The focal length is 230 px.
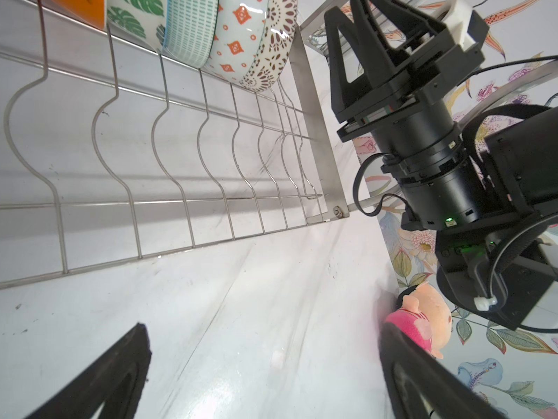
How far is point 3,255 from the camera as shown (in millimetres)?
130

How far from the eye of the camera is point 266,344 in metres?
0.259

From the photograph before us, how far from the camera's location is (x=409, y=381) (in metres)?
0.081

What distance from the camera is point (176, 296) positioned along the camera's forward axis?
19.9 cm

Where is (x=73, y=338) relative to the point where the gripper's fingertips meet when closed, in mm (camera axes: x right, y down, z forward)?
(-127, 29, 51)

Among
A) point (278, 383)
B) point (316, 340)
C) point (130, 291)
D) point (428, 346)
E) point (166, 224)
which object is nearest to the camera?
point (130, 291)

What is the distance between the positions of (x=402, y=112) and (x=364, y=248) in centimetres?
36.2

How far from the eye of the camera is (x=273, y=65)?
200mm

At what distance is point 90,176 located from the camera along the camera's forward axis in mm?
169

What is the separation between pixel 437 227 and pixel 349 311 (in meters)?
0.228

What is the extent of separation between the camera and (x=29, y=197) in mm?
143

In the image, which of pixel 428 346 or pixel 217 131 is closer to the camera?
pixel 217 131

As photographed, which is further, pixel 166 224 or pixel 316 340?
pixel 316 340

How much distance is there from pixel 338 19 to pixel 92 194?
24.3 centimetres

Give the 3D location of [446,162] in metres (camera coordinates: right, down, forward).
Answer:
(0.138, -0.037, 0.203)

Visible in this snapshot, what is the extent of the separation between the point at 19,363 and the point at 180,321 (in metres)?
0.095

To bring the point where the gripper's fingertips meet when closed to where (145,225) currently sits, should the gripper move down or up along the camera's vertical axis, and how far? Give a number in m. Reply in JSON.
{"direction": "up", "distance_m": 0.036}

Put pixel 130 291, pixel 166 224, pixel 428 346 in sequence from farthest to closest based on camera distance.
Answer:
pixel 428 346, pixel 166 224, pixel 130 291

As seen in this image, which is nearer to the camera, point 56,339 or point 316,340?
point 56,339

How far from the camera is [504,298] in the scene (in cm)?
20.4

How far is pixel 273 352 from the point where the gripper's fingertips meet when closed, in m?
0.196

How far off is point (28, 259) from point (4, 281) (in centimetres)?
1.4

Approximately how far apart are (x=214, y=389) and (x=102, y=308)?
0.381ft

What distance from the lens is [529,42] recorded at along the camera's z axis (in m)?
0.457

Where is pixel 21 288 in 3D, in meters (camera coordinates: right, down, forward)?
(-0.156, 0.044, 0.133)

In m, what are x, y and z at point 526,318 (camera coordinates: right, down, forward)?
(0.199, 0.082, 0.204)

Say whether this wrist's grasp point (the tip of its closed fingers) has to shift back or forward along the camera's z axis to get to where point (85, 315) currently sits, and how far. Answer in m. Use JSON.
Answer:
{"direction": "forward", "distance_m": 0.057}
